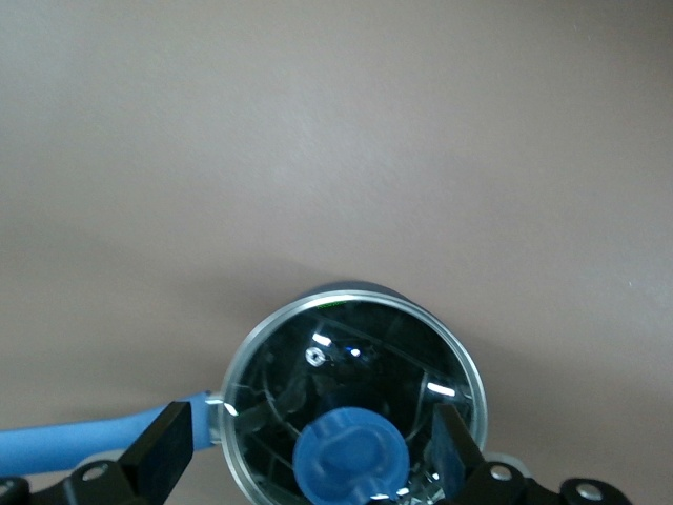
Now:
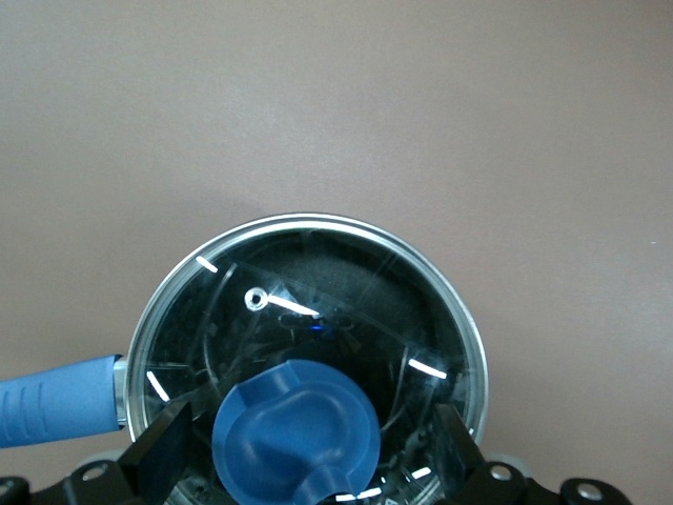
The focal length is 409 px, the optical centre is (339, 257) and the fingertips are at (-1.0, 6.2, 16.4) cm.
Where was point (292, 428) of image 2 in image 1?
[347, 452]
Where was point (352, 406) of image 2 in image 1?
[389, 437]
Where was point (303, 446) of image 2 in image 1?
[355, 464]
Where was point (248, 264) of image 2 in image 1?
[304, 320]
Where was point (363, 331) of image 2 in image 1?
[390, 359]
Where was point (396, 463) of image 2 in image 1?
[419, 468]
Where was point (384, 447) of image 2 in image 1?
[410, 458]
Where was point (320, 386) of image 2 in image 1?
[367, 424]
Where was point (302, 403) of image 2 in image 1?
[354, 435]
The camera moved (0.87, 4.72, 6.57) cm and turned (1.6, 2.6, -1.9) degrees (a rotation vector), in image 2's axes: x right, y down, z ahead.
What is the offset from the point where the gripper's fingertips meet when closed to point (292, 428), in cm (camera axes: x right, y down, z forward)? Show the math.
Match in image 1: (347, 452)
Lens distortion: small
Without the rotation = (347, 452) rotated by (-1.6, -2.6, 1.9) degrees = (322, 466)
Parallax in y = 466 - 428 = 38 px
Pixels from centre = 466 - 257 = 209 px
Depth = (focal length · move down - pixels from centre · move ahead) / parallax = (409 · 4.72 - 209 · 6.57) / 38 = (1930.48 - 1373.13) / 38 = 557.35 / 38 = 14.7 cm
Right of the camera = (x - centre x) · depth / focal length = (292 - 339) · 14.7 / 409 = -1.7 cm
Down from the camera = (y - centre y) · depth / focal length = (428 - 257) · 14.7 / 409 = 6.1 cm
From the fingertips = (right, down, depth) - fingertips = (-1.7, 6.1, 14.7) - (-1.0, 6.2, 16.4) = (-0.7, -0.1, -1.7) cm
Between the fingers? yes
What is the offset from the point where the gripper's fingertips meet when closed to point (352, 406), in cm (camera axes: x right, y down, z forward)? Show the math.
Match in image 1: (389, 437)
Lens distortion: small
Without the rotation = (389, 437) rotated by (-1.6, -2.6, 1.9) degrees = (365, 451)
Parallax in y = 451 - 406 = 45 px
Pixels from centre = 451 - 257 = 194 px
Depth = (focal length · move down - pixels from centre · move ahead) / parallax = (409 · 4.72 - 194 · 6.57) / 45 = (1930.48 - 1274.58) / 45 = 655.9 / 45 = 14.6 cm
Right of the camera = (x - centre x) · depth / focal length = (352 - 339) · 14.6 / 409 = 0.5 cm
Down from the camera = (y - centre y) · depth / focal length = (406 - 257) · 14.6 / 409 = 5.3 cm
From the fingertips = (right, down, depth) - fingertips = (0.5, 5.3, 14.6) - (-1.0, 6.2, 16.4) = (1.5, -0.9, -1.8) cm
Between the fingers? yes
